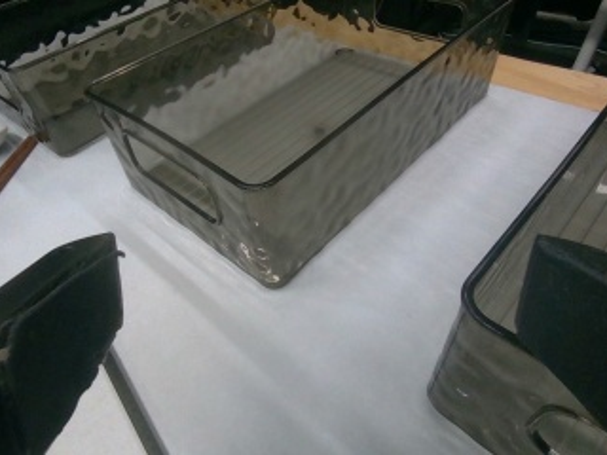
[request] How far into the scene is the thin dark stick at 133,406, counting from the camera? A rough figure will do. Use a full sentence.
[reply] Looking through the camera, the thin dark stick at 133,406 is about 184 millimeters away.
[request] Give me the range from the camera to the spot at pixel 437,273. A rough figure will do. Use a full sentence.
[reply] The distance between the camera and the spot at pixel 437,273 comes out to 228 millimeters.
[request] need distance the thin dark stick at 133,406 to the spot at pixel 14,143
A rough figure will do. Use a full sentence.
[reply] A string stretched from the thin dark stick at 133,406 to the spot at pixel 14,143 would measure 275 millimeters.
